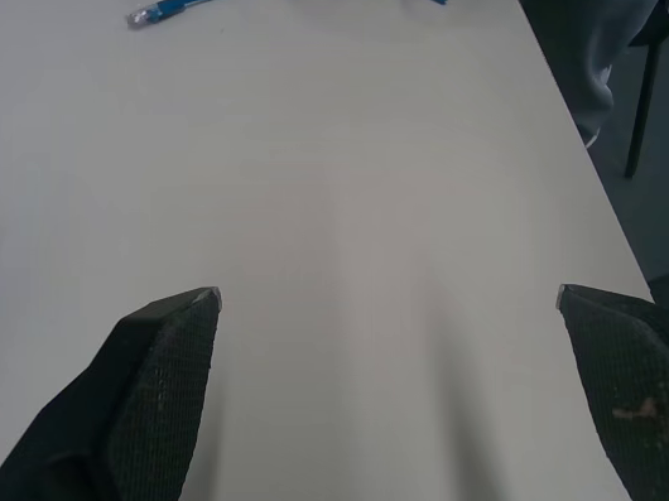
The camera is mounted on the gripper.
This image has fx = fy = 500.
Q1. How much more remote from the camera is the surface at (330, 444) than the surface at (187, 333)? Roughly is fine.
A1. Around 7 cm.

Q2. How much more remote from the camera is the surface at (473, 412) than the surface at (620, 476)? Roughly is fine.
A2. Around 8 cm.

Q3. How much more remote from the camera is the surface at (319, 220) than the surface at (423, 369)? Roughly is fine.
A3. Around 5 cm.

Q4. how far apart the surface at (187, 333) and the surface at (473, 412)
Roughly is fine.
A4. Around 11 cm.

